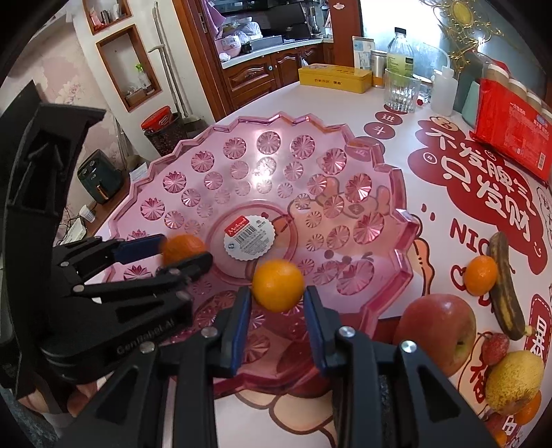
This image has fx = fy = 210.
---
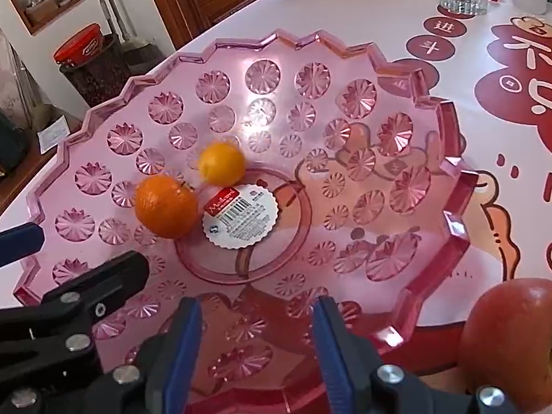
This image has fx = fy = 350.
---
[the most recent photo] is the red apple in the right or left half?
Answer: right
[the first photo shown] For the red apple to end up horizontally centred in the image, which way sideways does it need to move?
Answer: left
